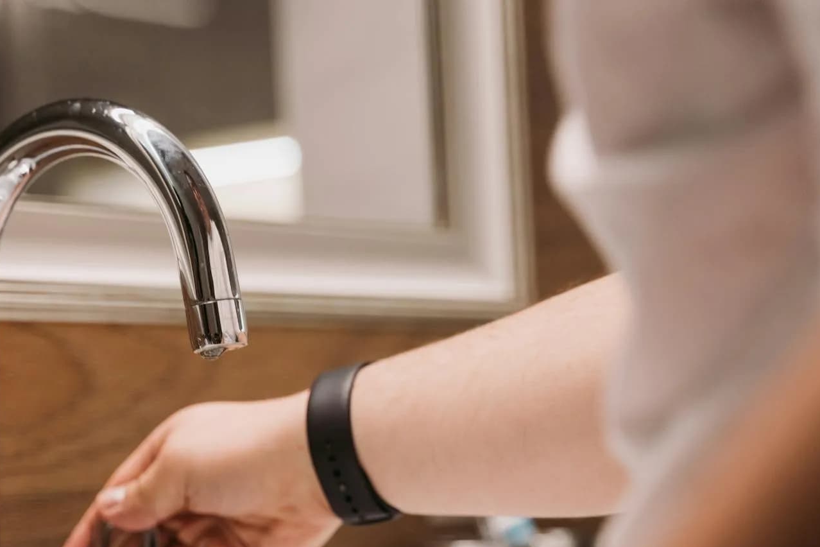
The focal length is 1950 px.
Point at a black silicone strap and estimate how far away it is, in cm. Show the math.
Pixel: (341, 451)
Edge pixels: (322, 373), (360, 524)
Size in pixels = √((360 - 322)² + (524 - 373)²) = 156 px
Physical size ≈ 6.6 cm
Distance = focal length · physical size / size in pixels = 1950 · 6.6 / 156 = 82.5 cm
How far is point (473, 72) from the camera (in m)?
1.072
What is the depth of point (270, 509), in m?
0.844
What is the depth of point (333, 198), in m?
1.027
